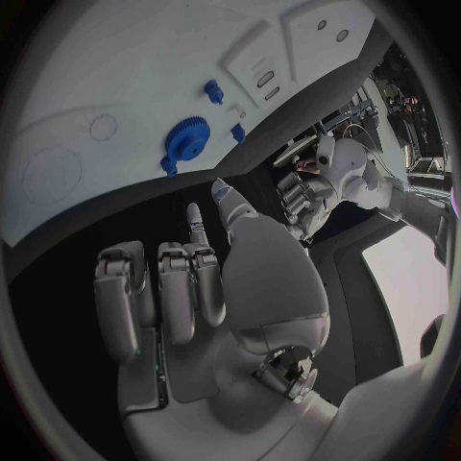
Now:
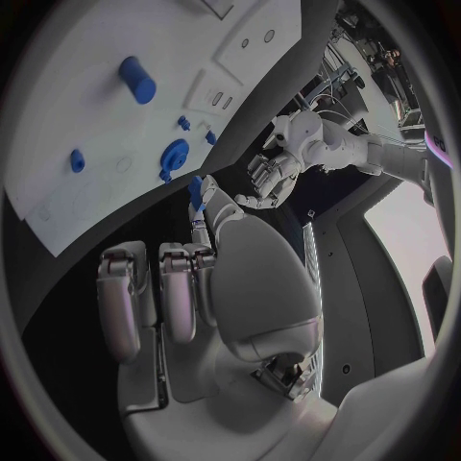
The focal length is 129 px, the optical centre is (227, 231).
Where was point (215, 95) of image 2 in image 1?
[265, 72]
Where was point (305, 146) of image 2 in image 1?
[347, 179]
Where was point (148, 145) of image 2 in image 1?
[150, 106]
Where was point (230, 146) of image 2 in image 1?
[249, 152]
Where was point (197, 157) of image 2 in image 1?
[215, 152]
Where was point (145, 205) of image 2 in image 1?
[137, 198]
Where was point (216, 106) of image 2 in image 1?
[260, 89]
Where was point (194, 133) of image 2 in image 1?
[222, 115]
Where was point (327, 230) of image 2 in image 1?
[323, 259]
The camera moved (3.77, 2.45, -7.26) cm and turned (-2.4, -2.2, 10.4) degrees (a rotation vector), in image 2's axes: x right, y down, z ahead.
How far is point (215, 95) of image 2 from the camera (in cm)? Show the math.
Same point in image 1: (265, 72)
Lens distortion: too large to triangulate
Depth by eye ≈ 16.2 cm
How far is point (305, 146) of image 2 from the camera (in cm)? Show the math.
Same point in image 1: (347, 179)
Lens distortion: too large to triangulate
Depth by eye ≈ 23.2 cm
